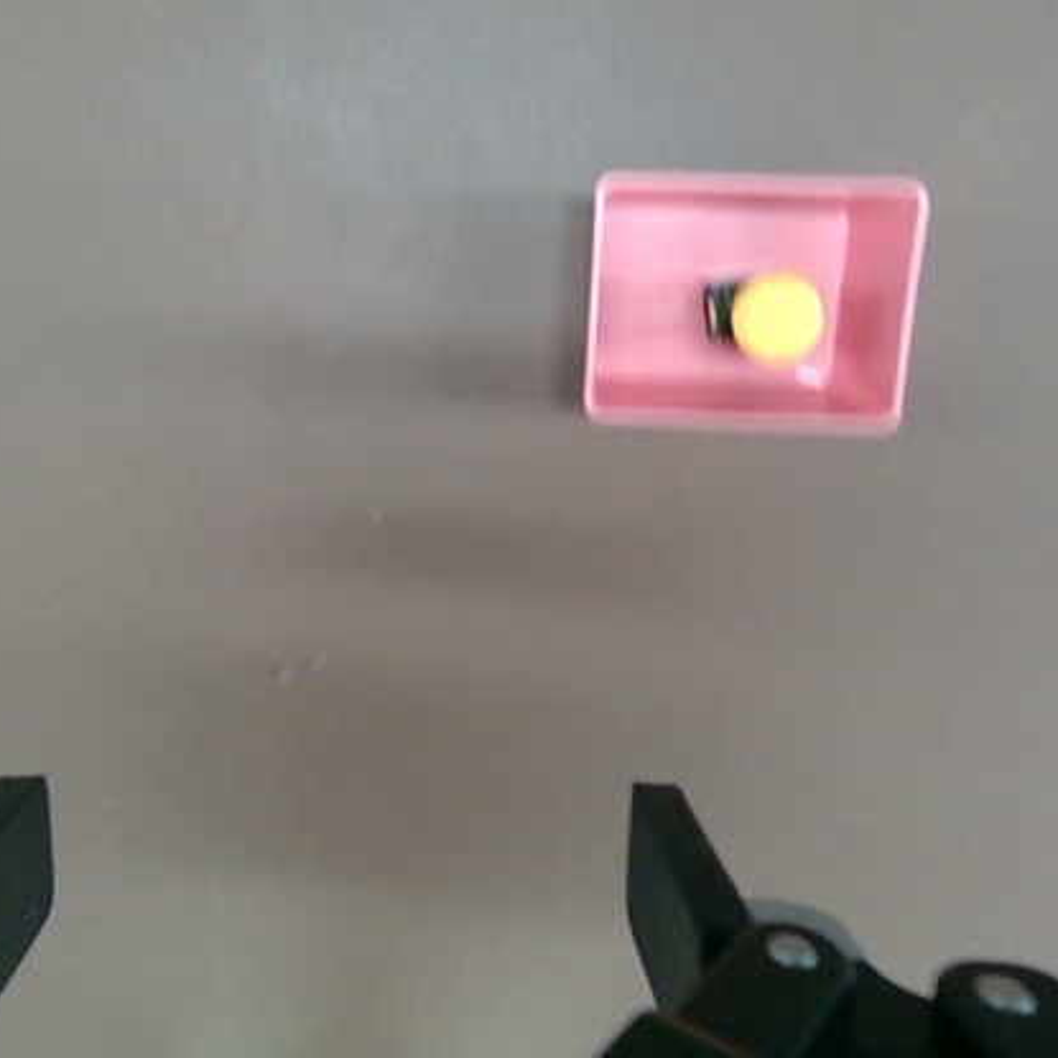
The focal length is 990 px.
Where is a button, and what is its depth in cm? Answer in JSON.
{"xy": [773, 317], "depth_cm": 43.2}
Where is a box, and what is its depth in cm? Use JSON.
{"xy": [638, 291], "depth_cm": 51.1}
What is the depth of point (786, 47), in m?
0.482
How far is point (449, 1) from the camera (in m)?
0.486
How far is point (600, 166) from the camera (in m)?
0.500
